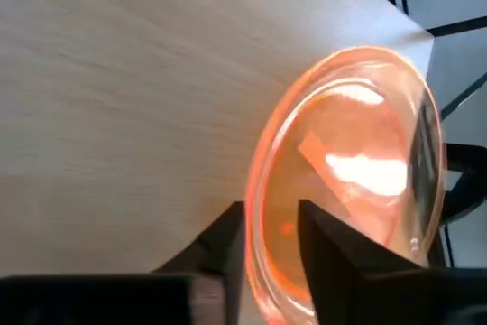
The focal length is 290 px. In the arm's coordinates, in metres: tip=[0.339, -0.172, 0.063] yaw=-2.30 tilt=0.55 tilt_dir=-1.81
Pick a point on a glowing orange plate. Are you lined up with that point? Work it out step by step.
Glowing orange plate: pixel (348, 171)
Where the gripper would land: (239, 195)
Gap right in the picture: about 0.066 m
Gap up in the picture: about 0.007 m
Picture right, in the arm's axes = (cos(yaw), sin(yaw)) = (cos(-2.30), sin(-2.30)) = (-0.666, -0.746)
Picture up, in the arm's axes = (-sin(yaw), cos(yaw)) = (0.746, -0.666)
Move = gap right * picture right + gap up * picture up = 0.066 * (-0.666, -0.746) + 0.007 * (0.746, -0.666) = (-0.039, -0.054) m
Target = tip + move = (0.339, -0.172) + (-0.039, -0.054) = (0.300, -0.226) m
Distance to move = sqrt((-0.039)^2 + (-0.054)^2) = 0.067 m
Lined up (within 0.02 m)? 0.067 >= 0.02, so no
